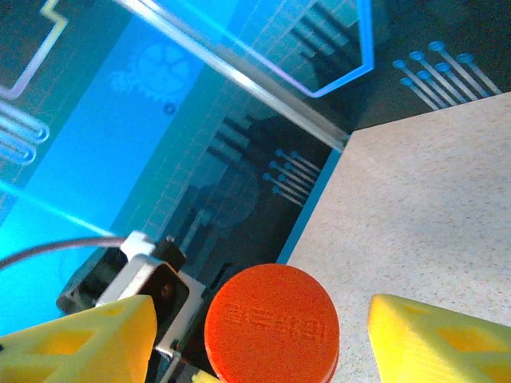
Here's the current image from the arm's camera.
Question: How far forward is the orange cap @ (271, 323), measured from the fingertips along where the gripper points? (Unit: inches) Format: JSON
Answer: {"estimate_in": 0.5}

